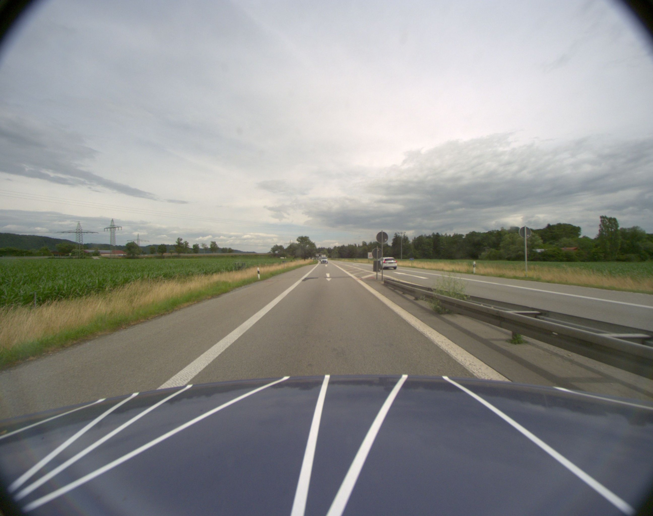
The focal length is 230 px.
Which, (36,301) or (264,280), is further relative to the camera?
(264,280)

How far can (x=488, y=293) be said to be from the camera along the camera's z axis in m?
9.71

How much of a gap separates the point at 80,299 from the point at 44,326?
23.5 feet

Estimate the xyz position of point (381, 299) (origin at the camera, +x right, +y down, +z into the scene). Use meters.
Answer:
(2.09, 1.50, 8.95)

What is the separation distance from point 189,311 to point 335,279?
10.6 m

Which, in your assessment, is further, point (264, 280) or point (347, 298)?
point (264, 280)

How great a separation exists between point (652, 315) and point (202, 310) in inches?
514

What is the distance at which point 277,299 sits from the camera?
31.1ft

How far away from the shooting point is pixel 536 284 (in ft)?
40.3

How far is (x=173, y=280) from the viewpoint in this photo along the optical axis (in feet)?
60.4

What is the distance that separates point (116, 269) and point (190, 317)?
2866 centimetres

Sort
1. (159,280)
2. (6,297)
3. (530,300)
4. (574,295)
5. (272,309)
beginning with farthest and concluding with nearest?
(159,280)
(6,297)
(574,295)
(530,300)
(272,309)

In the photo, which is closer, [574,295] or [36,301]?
[574,295]

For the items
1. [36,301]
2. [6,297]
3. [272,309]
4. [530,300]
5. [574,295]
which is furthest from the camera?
[6,297]

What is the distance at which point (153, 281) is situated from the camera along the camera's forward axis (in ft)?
60.5

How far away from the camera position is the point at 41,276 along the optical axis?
64.7ft

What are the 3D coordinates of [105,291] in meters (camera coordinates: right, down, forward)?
(-12.64, 1.74, 13.03)

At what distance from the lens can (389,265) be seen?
24056 millimetres

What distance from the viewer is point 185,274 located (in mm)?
22782

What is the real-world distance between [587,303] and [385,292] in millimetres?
6563

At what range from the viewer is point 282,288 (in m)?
12.9

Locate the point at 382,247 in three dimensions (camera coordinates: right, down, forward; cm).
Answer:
(343, -82, 1435)

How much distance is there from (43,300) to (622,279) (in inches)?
1688
